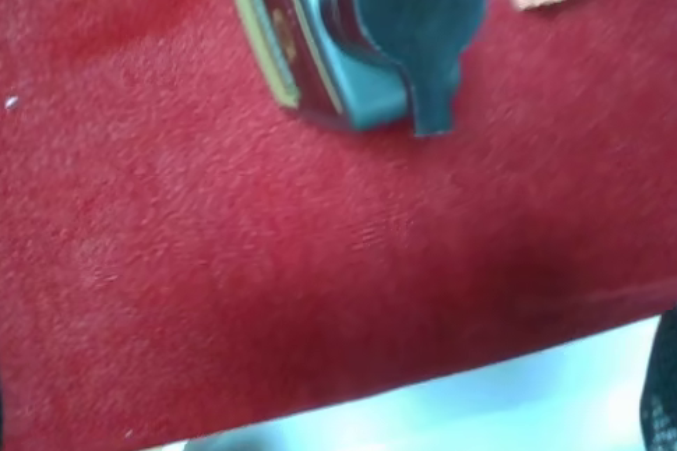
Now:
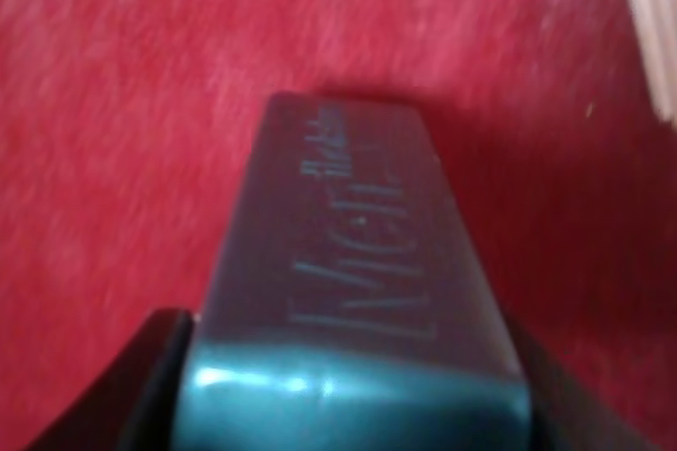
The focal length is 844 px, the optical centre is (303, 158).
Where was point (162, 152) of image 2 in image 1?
[227, 75]
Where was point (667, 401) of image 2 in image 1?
[576, 214]
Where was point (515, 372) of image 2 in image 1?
on the gripper
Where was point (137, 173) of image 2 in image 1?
[212, 92]
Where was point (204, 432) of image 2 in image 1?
moved
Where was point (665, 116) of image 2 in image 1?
[525, 4]
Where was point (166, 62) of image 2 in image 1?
[224, 12]
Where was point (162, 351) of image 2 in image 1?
on the gripper
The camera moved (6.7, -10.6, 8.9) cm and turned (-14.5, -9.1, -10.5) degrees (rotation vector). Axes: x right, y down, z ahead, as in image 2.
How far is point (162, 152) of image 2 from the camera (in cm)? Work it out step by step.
Same point in image 1: (227, 75)
Lens distortion: small
Corrected for the turn = (227, 75) rotated by (14.5, 9.1, 10.5) degrees = (399, -151)
Disparity in y = -151 - 152 = -303 px
Pixels from centre = -151 - 158 = -309 px
Depth = (focal length × move down - pixels from centre × move ahead) / disparity = (844 × (-10.6) - (-309) × 8.9) / (-303) = (-8946.4 - (-2750.1)) / (-303) = -6196.3 / (-303) = 20.4 cm
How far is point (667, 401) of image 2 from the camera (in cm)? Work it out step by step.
Same point in image 1: (576, 214)
Lens distortion: small
Corrected for the turn = (576, 214) rotated by (14.5, 9.1, 10.5) degrees = (740, 62)
Disparity in y = 62 - 401 = -339 px
Pixels from centre = 62 - 158 = -96 px
Depth = (focal length × move down - pixels from centre × move ahead) / disparity = (844 × (-10.6) - (-96) × 8.9) / (-339) = (-8946.4 - (-854.4)) / (-339) = -8092 / (-339) = 23.9 cm
